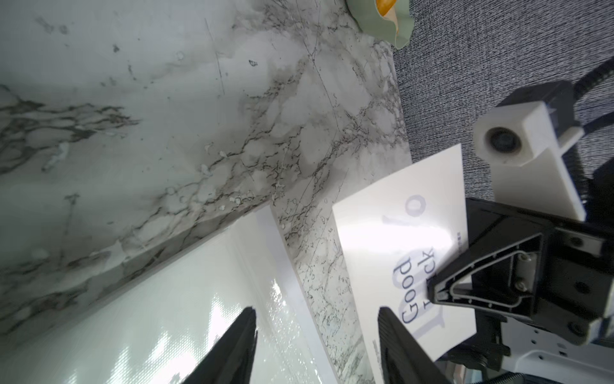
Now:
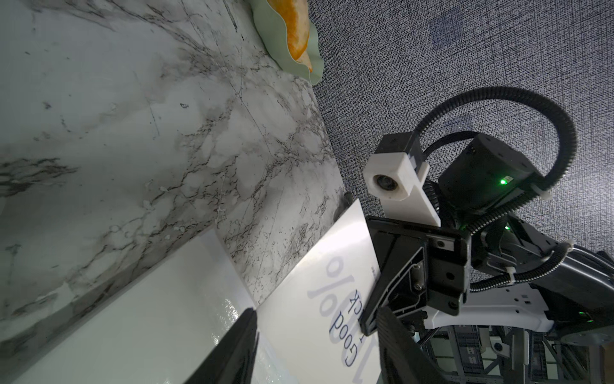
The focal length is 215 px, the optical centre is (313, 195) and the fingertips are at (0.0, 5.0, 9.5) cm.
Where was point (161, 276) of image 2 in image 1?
[213, 248]
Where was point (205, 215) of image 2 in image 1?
[263, 189]
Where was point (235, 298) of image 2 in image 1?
[283, 285]
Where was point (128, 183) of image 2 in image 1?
[188, 143]
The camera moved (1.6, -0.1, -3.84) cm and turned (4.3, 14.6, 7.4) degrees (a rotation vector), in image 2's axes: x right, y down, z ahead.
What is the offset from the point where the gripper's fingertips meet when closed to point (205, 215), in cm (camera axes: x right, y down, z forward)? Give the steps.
Same point in image 1: (263, 189)
Lens distortion: small
With the camera's turn undone = (263, 189) rotated by (-4.3, -14.6, -7.4) degrees = (201, 216)
Disparity in x = 201 - 205 = -4 px, too small to triangulate
Depth by eye: about 20.9 cm
Right of the camera = (x - centre x) * depth / focal length = (205 - 313) * 20.9 / 215 = -10.5 cm
Down from the camera = (y - centre y) * depth / focal length = (215 - 195) * 20.9 / 215 = 1.9 cm
From the fingertips = (right, down, depth) - fingertips = (-10.5, 1.9, 20.9) - (0.0, 5.0, 9.5) = (-10.5, -3.1, 11.4) cm
If I closed now, would that point be between the fingertips? no
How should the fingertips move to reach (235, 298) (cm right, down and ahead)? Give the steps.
Same point in image 1: (283, 285)
Lens distortion: small
With the camera's turn undone = (283, 285) rotated by (-4.3, -14.6, -7.4) degrees = (236, 319)
Disparity in y = 319 - 298 = 21 px
Pixels from centre = 319 - 195 = 124 px
Depth = (focal length * move down - pixels from centre * move ahead) / disparity = (215 * (-0.1) - 124 * (-3.84)) / 21 = (-21.5 - (-476.16)) / 21 = 454.66 / 21 = 21.7 cm
Right of the camera: about -7.9 cm
Down from the camera: about 9.7 cm
From the fingertips = (right, down, depth) - fingertips = (-7.9, 9.7, 21.7) - (0.0, 5.0, 9.5) = (-7.9, 4.7, 12.2) cm
If I closed now, would that point be between the fingertips? no
